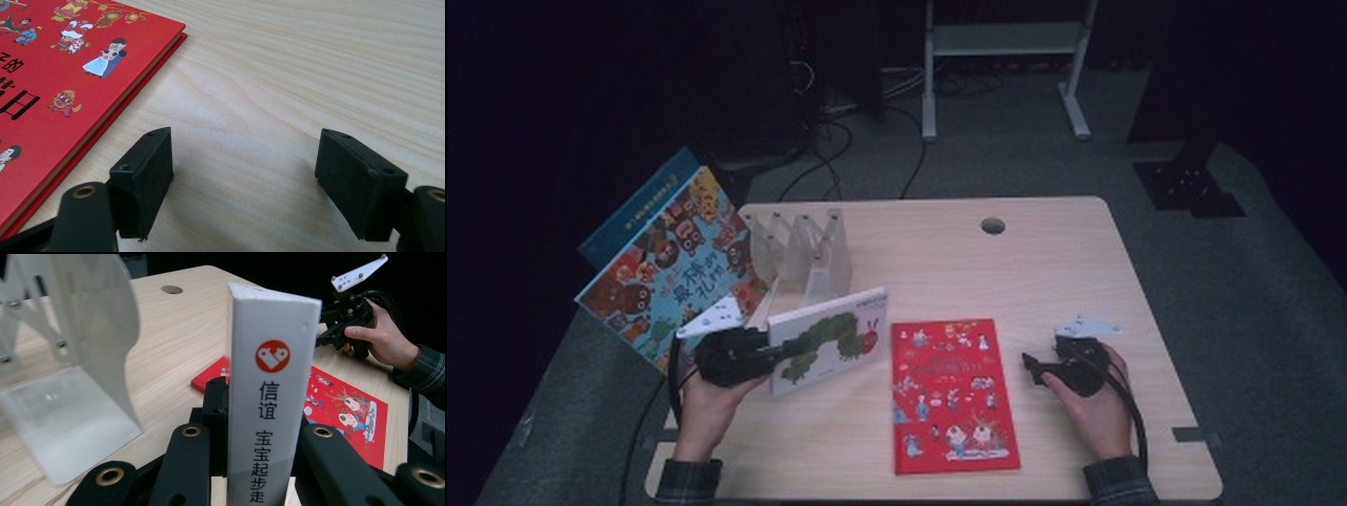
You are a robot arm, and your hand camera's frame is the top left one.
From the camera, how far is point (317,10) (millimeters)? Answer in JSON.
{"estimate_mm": 169}
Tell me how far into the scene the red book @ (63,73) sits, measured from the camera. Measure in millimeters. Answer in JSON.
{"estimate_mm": 122}
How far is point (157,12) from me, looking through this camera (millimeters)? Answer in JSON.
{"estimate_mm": 169}
